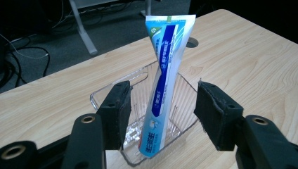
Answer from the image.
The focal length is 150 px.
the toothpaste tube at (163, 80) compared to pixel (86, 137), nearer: pixel (86, 137)
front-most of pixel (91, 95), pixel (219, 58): pixel (91, 95)
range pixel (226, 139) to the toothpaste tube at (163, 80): 10 cm
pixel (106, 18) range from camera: 169 cm
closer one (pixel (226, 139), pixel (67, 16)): pixel (226, 139)
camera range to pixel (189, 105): 21 cm
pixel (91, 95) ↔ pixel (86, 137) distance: 12 cm
